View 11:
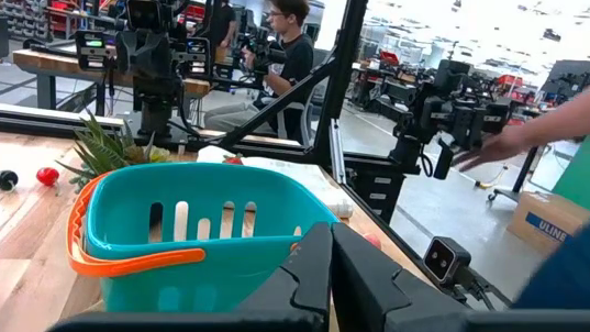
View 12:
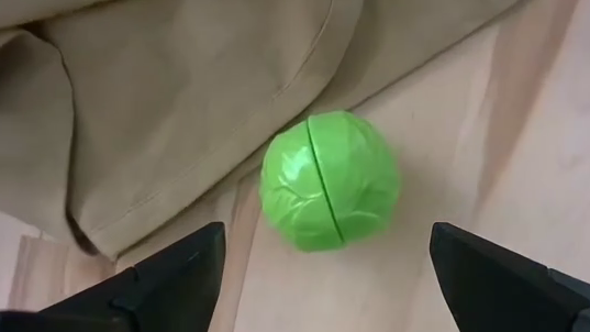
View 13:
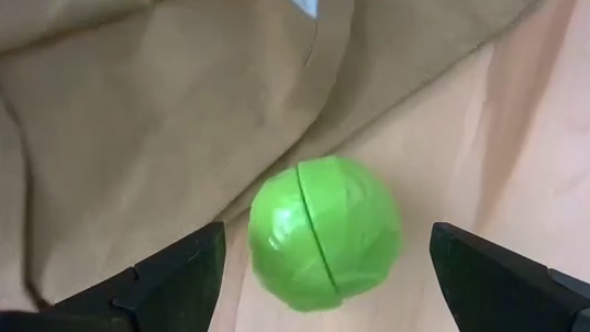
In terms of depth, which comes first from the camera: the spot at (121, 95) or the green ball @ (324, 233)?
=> the green ball @ (324, 233)
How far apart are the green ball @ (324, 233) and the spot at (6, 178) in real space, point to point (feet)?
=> 0.4 ft
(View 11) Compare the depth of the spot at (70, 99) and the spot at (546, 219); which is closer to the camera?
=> the spot at (70, 99)
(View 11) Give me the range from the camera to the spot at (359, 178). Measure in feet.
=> 2.9 ft
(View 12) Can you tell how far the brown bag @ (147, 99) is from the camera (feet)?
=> 0.5 ft
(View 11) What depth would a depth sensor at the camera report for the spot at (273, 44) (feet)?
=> 6.2 ft
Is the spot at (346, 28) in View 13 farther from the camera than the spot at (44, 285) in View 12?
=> no
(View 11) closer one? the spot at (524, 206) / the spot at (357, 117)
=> the spot at (524, 206)
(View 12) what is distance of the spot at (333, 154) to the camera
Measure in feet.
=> 0.4 ft
